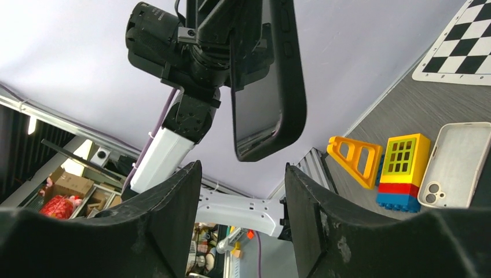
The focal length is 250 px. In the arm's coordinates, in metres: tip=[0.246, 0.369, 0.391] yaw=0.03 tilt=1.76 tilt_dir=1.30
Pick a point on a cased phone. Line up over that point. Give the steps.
Cased phone: at (459, 153)
Where the gripper would land: below the picture
Gap right in the picture ≈ 0.080 m
Gap up in the picture ≈ 0.218 m
Picture right, in the arm's axes = (cos(yaw), sin(yaw)) = (cos(0.03), sin(0.03)) = (1.000, 0.030)
Picture up, in the arm's axes = (-sin(yaw), cos(yaw)) = (-0.030, 1.000)
Move = gap right · picture right + gap up · picture up = 0.080 · (1.000, 0.030) + 0.218 · (-0.030, 1.000) = (0.073, 0.220) m
Goal = tip + move = (0.246, 0.369) + (0.073, 0.220) = (0.319, 0.589) m
Distance to move = √(0.073² + 0.220²) = 0.232 m
Already lined up (within 0.02 m)? 0.232 ≥ 0.02, so no
